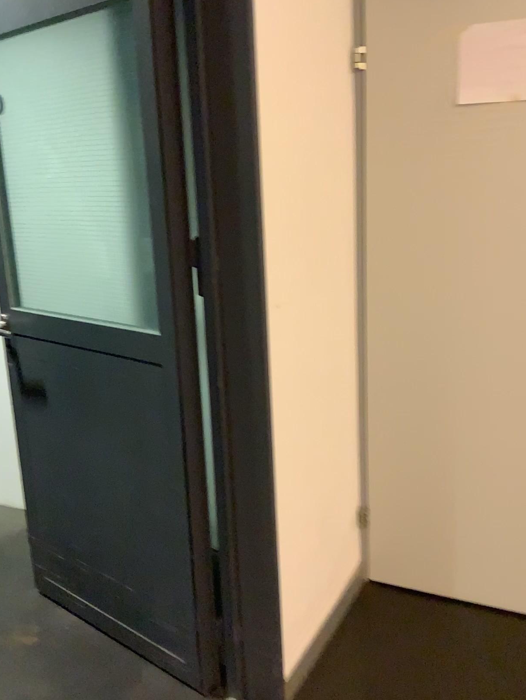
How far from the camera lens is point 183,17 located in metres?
1.52

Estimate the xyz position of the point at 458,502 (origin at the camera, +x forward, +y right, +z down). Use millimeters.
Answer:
(2276, 638, 498)

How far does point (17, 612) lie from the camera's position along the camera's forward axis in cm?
235

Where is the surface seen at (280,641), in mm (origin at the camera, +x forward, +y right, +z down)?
(1907, 47, 797)

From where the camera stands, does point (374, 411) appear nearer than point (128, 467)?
No

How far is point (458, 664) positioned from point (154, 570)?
931 mm

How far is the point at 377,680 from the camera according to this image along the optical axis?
1.99 meters

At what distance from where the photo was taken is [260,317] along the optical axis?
166cm

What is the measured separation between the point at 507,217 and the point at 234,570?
4.10 feet

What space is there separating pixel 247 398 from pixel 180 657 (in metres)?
0.86

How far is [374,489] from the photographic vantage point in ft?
7.84

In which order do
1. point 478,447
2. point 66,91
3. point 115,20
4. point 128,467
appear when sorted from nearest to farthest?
point 115,20
point 66,91
point 128,467
point 478,447

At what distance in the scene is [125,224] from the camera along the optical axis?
1.74m

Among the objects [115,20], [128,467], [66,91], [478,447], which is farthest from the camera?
[478,447]

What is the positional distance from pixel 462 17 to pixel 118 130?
101 centimetres

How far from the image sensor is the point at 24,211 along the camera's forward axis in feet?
6.73

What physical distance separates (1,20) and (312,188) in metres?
0.99

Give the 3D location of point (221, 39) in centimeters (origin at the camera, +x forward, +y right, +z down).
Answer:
(150, -9, -68)

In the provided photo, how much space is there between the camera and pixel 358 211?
2.18 metres

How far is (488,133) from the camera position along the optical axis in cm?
196

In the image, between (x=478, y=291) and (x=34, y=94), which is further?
(x=478, y=291)

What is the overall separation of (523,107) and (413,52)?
1.16 ft

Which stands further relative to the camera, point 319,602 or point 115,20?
point 319,602
